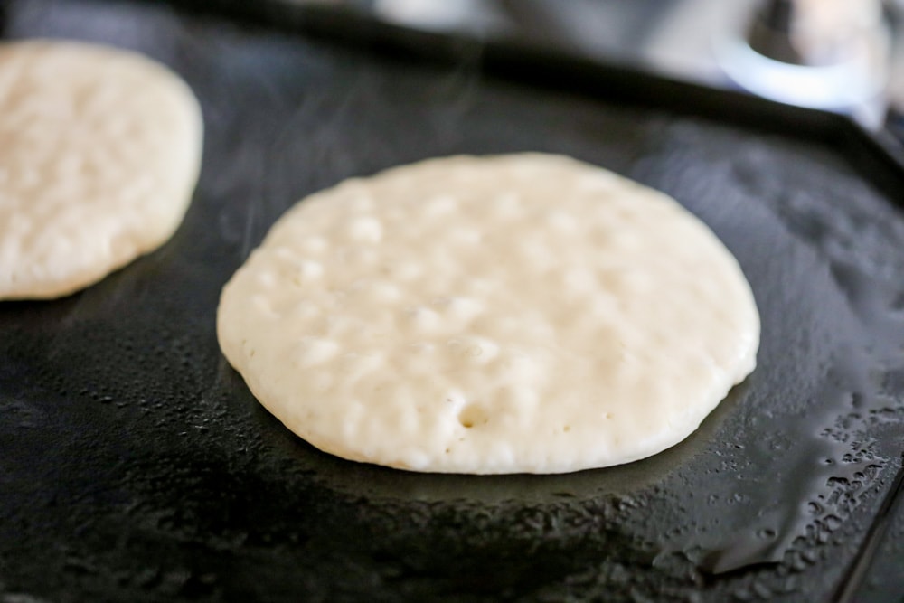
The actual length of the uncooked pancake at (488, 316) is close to 11.8 cm.
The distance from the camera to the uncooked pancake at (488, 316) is 31.2 cm.
